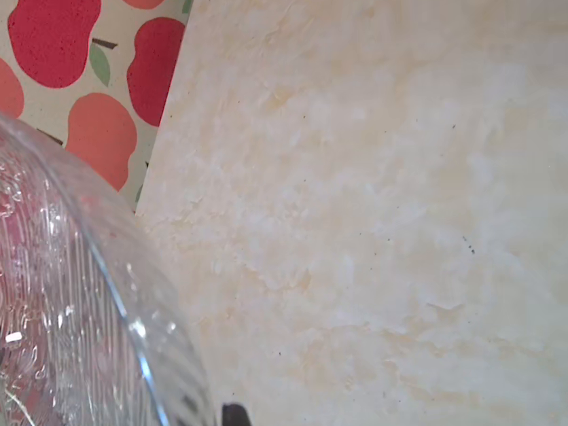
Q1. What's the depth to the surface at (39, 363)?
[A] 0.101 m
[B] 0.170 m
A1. B

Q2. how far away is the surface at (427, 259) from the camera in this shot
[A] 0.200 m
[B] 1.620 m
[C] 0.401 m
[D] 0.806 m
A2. C

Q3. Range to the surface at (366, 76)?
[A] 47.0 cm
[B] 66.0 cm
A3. A

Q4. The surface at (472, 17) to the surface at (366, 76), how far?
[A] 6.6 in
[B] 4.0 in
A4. B

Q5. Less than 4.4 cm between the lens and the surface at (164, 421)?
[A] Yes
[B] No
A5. B

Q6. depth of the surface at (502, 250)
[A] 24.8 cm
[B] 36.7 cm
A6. B

